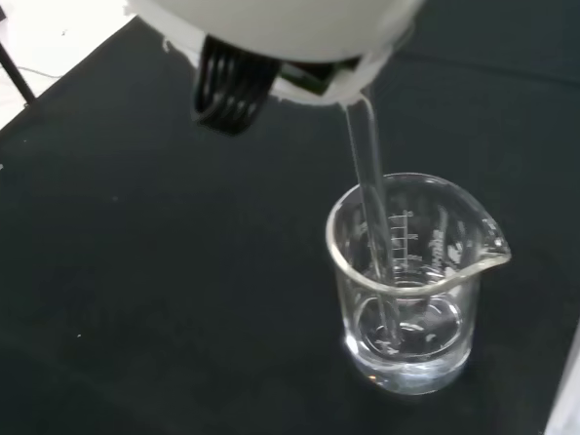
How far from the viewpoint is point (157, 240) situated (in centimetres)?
39.7

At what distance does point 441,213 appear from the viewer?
27.7 cm

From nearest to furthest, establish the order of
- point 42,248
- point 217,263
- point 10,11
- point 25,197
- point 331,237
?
point 331,237, point 217,263, point 42,248, point 25,197, point 10,11

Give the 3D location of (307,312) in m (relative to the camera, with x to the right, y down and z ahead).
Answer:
(0.010, 0.055, 0.341)

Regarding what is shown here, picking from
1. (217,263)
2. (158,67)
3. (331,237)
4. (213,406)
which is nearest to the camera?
(331,237)

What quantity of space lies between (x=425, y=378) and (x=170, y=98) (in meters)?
0.327

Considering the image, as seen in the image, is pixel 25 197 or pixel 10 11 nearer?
pixel 25 197

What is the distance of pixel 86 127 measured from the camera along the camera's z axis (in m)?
0.493

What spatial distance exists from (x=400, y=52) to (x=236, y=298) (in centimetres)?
26.9

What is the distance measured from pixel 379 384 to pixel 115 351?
0.151 metres

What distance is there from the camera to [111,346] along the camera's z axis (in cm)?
34.5

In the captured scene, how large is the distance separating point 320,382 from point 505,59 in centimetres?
30.9

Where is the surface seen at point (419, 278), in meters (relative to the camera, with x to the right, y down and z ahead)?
(0.069, 0.032, 0.316)

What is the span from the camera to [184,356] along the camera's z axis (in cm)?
33.3

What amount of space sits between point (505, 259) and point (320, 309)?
127 millimetres

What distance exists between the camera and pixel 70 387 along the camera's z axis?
13.01 inches

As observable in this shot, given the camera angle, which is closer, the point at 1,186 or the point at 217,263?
the point at 217,263

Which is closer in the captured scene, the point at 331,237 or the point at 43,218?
the point at 331,237

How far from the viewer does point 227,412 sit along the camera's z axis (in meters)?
0.308

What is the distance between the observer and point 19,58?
200.9cm

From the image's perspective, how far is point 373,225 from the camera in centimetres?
28.6

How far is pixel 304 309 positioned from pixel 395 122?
0.571 feet

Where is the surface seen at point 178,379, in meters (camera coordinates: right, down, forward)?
(-0.060, 0.088, 0.324)
